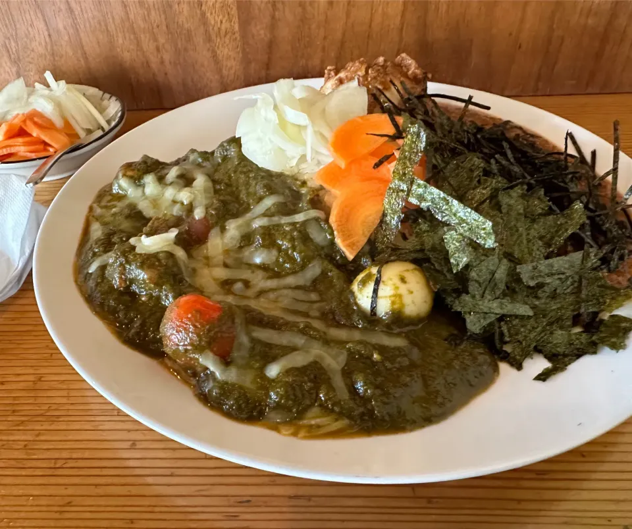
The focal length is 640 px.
The seaweed strip near x=401, y=182 — how long is it (centimeters)? Format: JSON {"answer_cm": 5.3}
Could you tell me whether the orange carrot slice near x=357, y=215 would fit into a gap 4 centimetres wide? Format: JSON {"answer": true}
